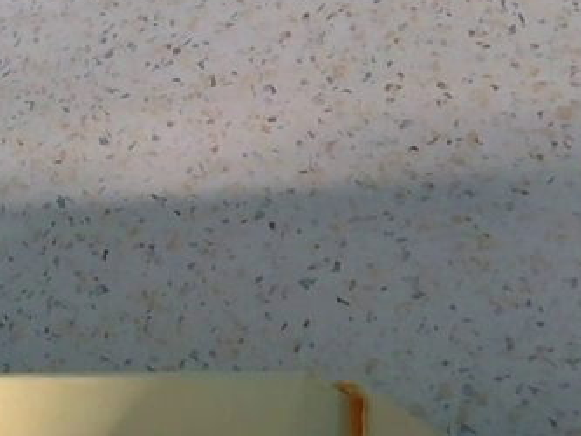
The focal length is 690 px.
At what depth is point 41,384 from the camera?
10.3 cm

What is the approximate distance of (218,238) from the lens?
21.3 centimetres

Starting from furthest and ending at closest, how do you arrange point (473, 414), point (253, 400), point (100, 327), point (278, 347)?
1. point (100, 327)
2. point (278, 347)
3. point (473, 414)
4. point (253, 400)

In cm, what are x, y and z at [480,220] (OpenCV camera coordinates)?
(5.1, 0.1, 18.8)

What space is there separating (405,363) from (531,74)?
0.087 metres

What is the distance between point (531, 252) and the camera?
18.1 centimetres

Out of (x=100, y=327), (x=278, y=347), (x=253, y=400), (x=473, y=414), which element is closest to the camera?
(x=253, y=400)

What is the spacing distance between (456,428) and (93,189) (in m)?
0.141

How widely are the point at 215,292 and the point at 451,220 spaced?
0.072m

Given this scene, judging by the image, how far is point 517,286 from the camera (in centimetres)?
18.0

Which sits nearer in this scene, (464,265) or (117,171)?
(464,265)

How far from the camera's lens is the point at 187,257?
0.215m

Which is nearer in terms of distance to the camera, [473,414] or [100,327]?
[473,414]

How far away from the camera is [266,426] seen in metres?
0.087

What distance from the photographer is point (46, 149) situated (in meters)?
0.247

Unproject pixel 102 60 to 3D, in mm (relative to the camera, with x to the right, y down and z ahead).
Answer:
(-70, -59, 250)

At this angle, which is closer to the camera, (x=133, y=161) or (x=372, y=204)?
(x=372, y=204)

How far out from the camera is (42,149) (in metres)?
0.248

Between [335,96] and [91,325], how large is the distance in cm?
10.7

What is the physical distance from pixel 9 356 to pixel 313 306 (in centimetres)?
11.0

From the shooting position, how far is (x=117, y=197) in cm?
23.0

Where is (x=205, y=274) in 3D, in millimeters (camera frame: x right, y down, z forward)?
(-27, 18, 211)

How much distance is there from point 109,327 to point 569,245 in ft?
0.453
